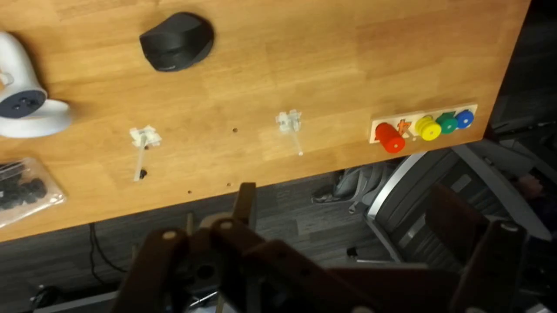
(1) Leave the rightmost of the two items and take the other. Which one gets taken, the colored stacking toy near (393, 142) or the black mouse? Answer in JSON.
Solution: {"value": "the black mouse"}
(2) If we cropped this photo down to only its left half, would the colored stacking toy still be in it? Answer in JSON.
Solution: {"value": "no"}
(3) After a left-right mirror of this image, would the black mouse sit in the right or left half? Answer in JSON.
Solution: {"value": "right"}
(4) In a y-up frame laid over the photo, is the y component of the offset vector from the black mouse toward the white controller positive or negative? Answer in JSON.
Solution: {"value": "negative"}
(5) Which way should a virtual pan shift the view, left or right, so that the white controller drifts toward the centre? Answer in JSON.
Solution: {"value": "left"}
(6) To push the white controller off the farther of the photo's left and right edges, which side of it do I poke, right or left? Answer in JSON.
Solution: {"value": "left"}
